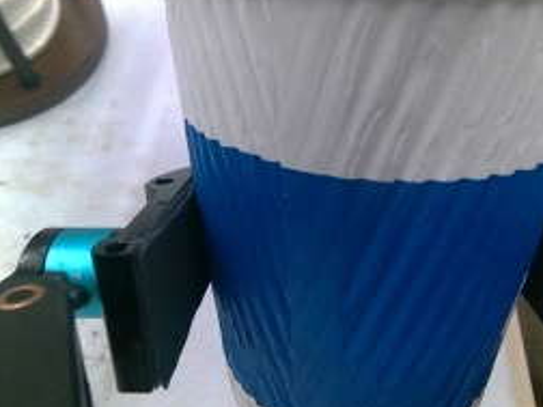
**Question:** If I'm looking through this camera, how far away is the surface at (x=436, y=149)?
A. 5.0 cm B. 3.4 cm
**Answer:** A. 5.0 cm

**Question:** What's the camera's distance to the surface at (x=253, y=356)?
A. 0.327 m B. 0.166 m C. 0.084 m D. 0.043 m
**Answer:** C. 0.084 m

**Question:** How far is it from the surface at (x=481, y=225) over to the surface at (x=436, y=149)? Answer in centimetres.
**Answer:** 1.5 cm

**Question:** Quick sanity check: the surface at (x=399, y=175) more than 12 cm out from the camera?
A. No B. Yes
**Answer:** A. No

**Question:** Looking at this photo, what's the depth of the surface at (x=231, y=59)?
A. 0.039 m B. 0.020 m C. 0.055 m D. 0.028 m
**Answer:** C. 0.055 m

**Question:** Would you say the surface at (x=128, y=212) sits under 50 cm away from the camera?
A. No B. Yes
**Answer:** B. Yes

